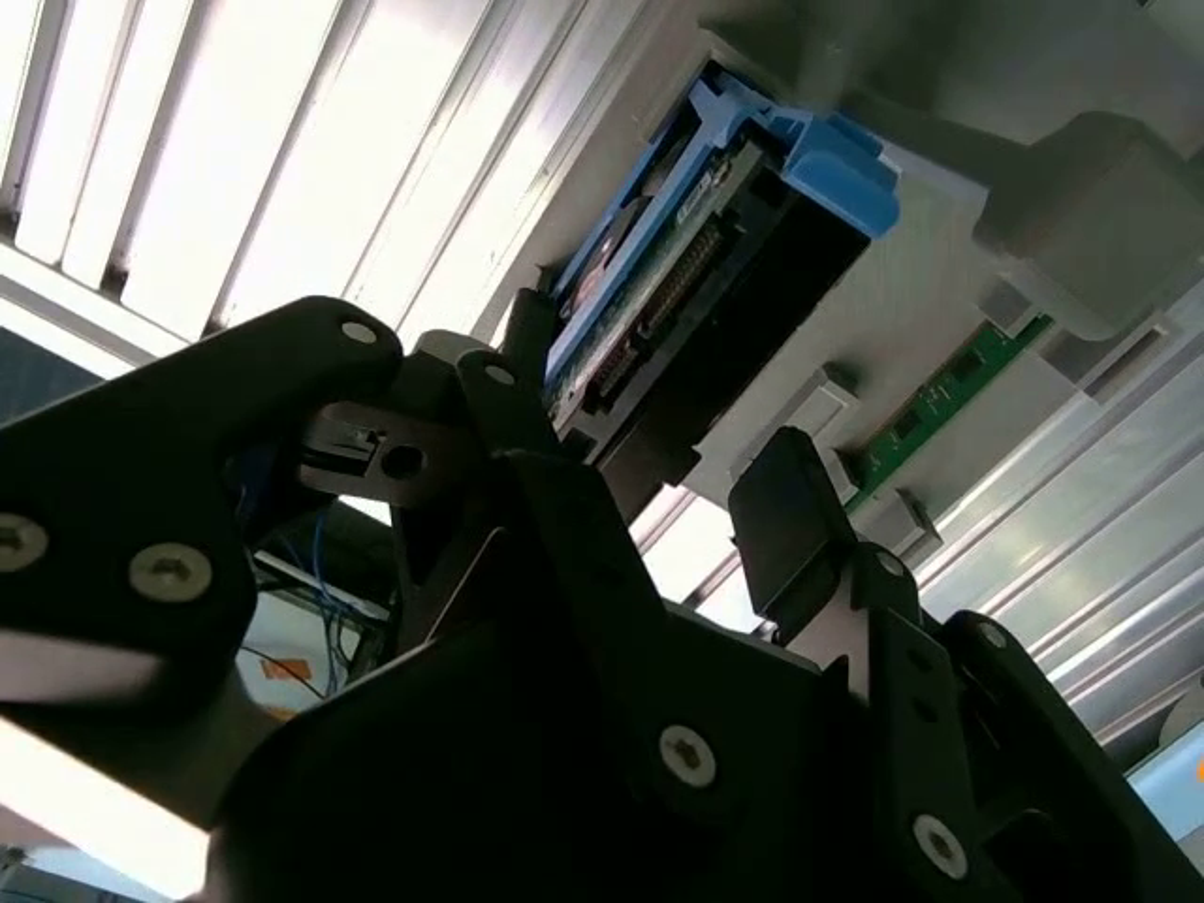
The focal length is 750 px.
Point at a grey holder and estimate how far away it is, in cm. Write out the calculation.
Location: (1073, 187)
Endpoints: (1018, 150), (1167, 286)
Apparent size = sqrt((1167 - 1018)^2 + (286 - 150)^2) = 202 px
Physical size: about 3.4 cm
Distance = focal length * physical size / apparent size = 750 * 3.4 / 202 = 12.6 cm
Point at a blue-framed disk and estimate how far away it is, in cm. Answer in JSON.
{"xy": [678, 301], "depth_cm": 11.9}
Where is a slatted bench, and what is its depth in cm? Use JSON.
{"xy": [245, 170], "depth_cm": 25.9}
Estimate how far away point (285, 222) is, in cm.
26.9
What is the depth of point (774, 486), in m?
0.150
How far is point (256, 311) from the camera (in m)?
0.288
